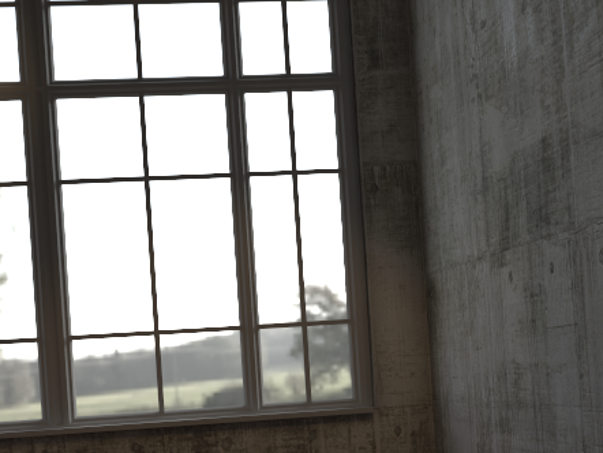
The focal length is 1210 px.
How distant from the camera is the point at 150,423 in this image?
25.8ft

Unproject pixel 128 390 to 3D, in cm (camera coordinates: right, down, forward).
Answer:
(-116, 109, 800)

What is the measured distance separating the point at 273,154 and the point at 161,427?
79.0 inches

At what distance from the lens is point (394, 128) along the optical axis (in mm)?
8458

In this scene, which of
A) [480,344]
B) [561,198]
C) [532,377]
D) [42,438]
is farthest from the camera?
[42,438]

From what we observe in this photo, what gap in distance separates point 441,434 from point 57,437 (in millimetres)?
2562

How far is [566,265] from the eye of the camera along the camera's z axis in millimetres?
5906

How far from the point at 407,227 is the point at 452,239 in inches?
28.0

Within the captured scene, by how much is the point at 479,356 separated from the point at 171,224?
230 centimetres

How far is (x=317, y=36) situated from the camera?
852cm

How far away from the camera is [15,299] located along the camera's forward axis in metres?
7.95

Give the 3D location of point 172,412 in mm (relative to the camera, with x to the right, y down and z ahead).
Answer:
(-866, 1245, 8022)

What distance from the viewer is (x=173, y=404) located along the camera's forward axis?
8.04 metres

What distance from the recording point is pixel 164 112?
8273 mm

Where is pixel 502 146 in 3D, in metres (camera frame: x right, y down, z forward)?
(1.10, -0.43, 6.76)

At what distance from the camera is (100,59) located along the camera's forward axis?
8.25 metres

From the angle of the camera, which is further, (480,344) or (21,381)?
(21,381)

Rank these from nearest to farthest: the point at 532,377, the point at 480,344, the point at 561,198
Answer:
the point at 561,198, the point at 532,377, the point at 480,344

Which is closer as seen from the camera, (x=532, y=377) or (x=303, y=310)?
(x=532, y=377)

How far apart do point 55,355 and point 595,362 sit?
3.81 m

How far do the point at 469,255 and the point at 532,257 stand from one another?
1.04 meters

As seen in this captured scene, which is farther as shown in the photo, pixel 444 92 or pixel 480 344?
pixel 444 92

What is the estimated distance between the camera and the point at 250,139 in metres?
8.35
